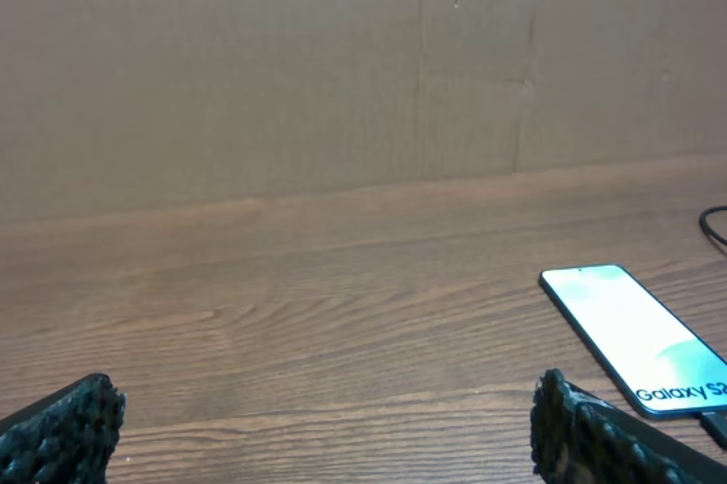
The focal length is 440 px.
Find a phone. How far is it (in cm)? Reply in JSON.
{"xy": [676, 379], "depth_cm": 28.6}
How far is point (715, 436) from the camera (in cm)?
25.7
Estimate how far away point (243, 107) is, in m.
0.569
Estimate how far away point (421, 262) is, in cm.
44.7
